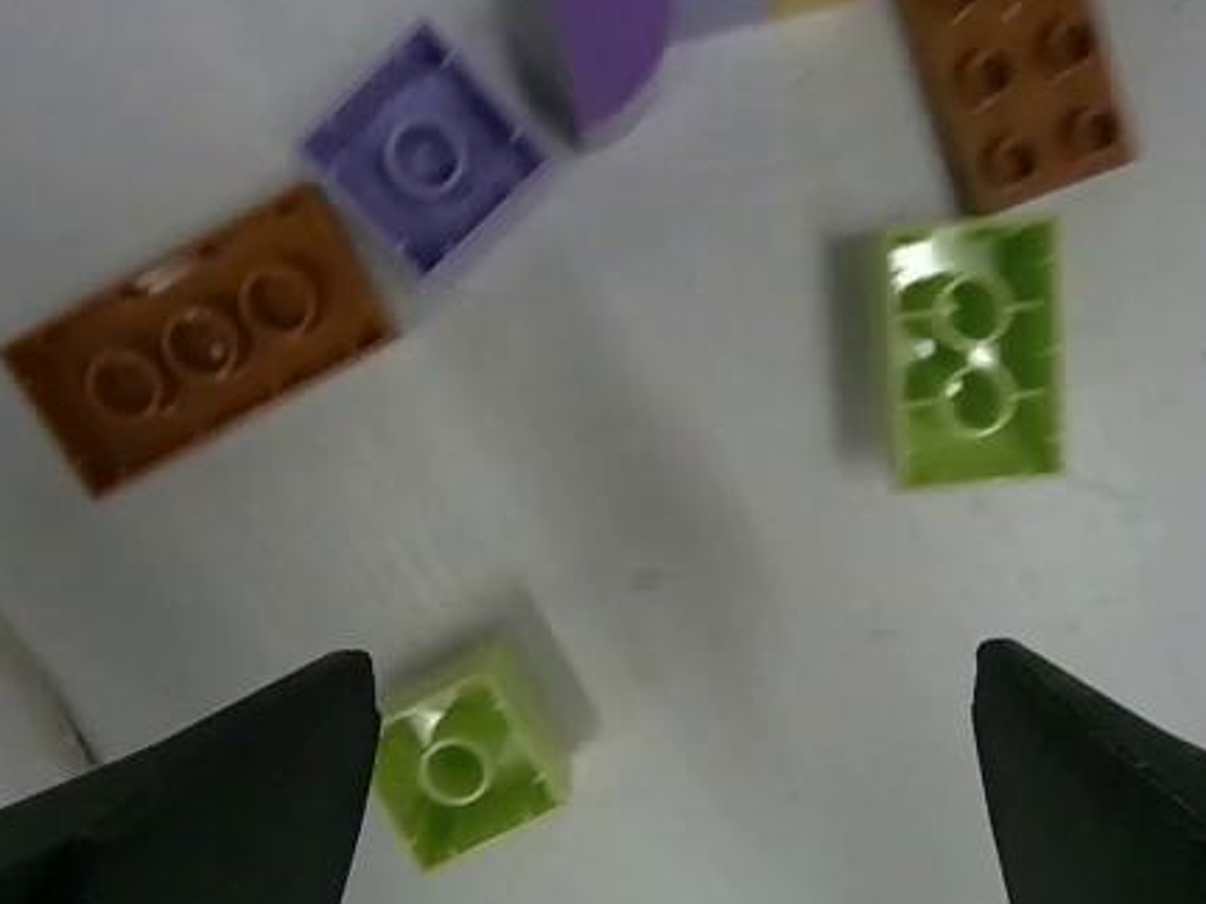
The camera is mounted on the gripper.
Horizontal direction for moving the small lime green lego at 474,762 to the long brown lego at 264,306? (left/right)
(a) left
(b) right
(a) left
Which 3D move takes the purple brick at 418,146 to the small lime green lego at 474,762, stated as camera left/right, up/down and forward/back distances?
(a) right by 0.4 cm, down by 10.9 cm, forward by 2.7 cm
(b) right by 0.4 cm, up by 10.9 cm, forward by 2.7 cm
(a) right by 0.4 cm, down by 10.9 cm, forward by 2.7 cm
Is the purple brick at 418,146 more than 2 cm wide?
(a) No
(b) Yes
(b) Yes
